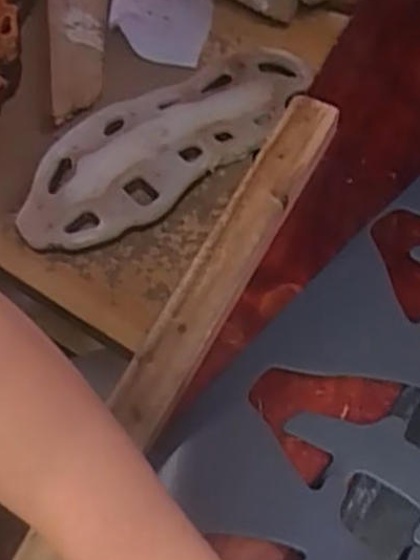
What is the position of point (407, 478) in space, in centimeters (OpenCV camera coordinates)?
(11.3, 11.3, 40.0)

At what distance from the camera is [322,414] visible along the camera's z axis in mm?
423

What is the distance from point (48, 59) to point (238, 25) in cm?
18.9

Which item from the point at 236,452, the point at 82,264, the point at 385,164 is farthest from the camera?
the point at 82,264

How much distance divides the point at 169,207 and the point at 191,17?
8.74 inches

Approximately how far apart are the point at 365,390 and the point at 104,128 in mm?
380

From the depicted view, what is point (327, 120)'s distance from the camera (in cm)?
49.2

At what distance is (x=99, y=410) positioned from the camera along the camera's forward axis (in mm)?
297

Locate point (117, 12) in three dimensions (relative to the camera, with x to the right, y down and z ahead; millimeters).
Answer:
(-93, -266, 773)

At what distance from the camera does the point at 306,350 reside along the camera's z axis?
439 millimetres

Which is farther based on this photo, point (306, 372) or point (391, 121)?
point (391, 121)

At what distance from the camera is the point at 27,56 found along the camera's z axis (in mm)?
737

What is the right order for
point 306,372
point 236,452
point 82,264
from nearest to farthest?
point 236,452 < point 306,372 < point 82,264

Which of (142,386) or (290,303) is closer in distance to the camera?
(142,386)

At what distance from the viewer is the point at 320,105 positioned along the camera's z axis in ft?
1.611

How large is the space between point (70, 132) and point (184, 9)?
18.6 centimetres

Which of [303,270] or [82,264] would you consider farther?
[82,264]

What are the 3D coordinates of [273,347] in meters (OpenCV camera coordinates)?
(0.039, 0.042, 0.442)

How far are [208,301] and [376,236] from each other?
123 millimetres

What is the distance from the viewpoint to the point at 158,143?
671mm

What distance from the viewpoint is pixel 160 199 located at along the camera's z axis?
25.69 inches

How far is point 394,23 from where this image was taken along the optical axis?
0.538 meters

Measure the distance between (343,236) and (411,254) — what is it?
1.75 inches
